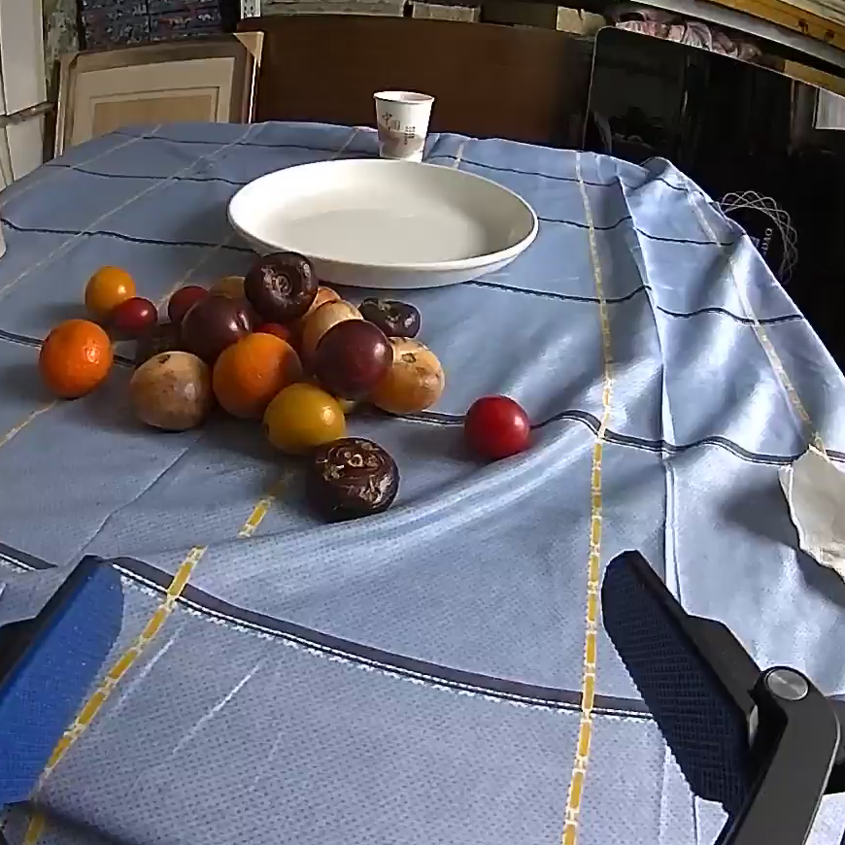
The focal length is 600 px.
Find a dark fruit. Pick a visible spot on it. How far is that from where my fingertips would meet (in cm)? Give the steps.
Where the fingertips would meet: pixel (371, 556), depth ≈ 12.9 cm
Dark fruit: pixel (353, 476), depth ≈ 25.5 cm
Forward = object depth - fingertip depth = 25.5 - 12.9 = 12.6 cm
Right of the fingertips ≈ -0.7 cm
Down from the fingertips ≈ 0.0 cm
Total distance = √(forward² + right² + down²) = √(12.6² + (-0.7)² + 0.0²) = 12.6 cm
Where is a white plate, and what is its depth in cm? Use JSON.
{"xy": [374, 221], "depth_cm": 52.7}
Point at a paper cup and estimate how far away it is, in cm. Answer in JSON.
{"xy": [401, 112], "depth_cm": 65.5}
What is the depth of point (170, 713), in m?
0.166
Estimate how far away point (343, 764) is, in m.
0.161
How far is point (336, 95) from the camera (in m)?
1.441
